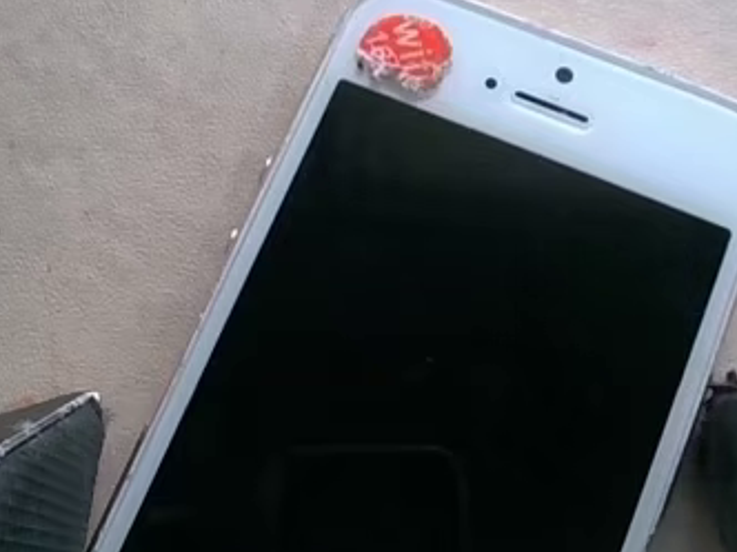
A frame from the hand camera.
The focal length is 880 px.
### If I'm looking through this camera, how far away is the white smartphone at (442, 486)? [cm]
About 9.8 centimeters

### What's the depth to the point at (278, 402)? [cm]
About 10.0 centimeters

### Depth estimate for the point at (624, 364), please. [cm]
About 10.3 centimeters

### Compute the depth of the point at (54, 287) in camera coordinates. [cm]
About 10.7 centimeters

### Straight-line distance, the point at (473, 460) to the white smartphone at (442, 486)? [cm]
About 0.5 centimeters

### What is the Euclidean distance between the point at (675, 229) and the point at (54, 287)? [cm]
About 7.6 centimeters

